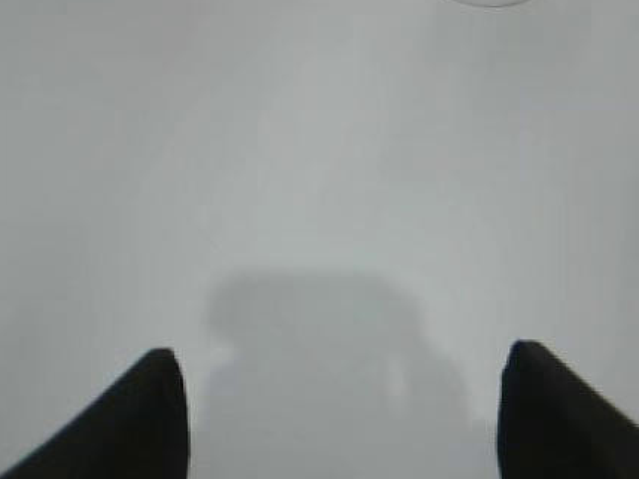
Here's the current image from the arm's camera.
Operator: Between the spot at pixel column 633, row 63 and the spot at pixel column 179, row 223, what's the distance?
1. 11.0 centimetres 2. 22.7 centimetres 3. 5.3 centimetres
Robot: 2
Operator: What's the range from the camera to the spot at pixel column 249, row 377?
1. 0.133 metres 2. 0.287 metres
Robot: 2
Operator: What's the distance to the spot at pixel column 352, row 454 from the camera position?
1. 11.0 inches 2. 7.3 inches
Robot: 1
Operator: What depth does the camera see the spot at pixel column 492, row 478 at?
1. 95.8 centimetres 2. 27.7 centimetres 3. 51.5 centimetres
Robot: 2
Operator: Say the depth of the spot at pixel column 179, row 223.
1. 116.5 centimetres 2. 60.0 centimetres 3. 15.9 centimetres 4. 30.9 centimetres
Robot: 4
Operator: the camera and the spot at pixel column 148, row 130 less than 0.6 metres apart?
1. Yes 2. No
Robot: 1
